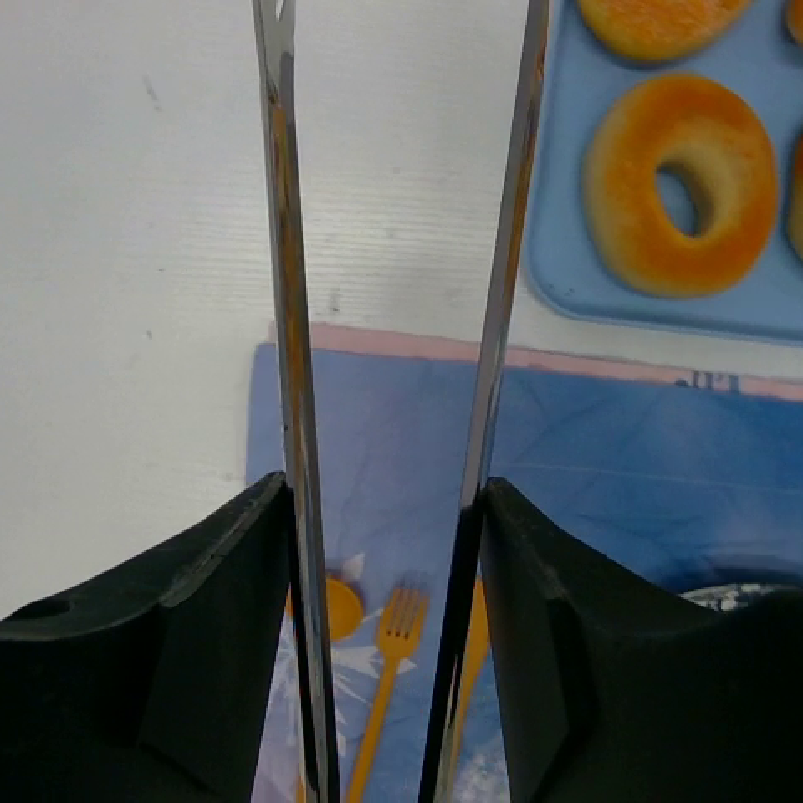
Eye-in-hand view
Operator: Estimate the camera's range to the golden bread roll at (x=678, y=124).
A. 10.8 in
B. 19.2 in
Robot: A. 10.8 in
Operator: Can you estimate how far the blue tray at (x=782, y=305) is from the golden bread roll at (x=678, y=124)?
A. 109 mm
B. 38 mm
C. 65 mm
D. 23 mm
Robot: A. 109 mm
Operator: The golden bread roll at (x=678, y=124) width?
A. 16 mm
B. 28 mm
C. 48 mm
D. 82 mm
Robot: D. 82 mm
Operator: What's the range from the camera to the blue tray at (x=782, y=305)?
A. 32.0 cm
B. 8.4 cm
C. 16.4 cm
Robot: A. 32.0 cm
